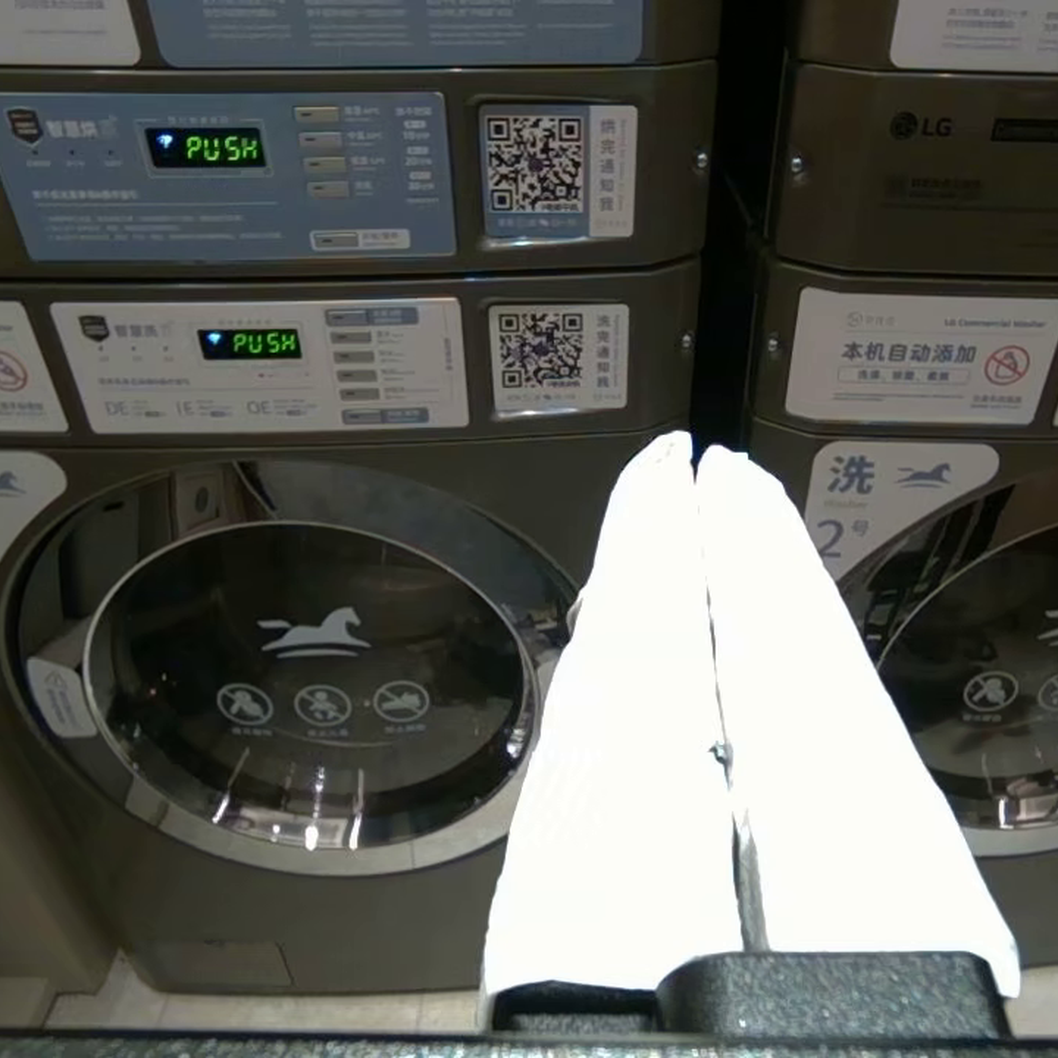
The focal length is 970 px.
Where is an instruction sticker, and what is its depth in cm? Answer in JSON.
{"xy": [902, 357], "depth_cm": 71.5}
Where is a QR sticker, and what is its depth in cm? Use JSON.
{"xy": [556, 343], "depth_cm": 70.4}
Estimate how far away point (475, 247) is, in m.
0.65
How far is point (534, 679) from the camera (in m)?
0.91
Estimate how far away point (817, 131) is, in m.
0.63
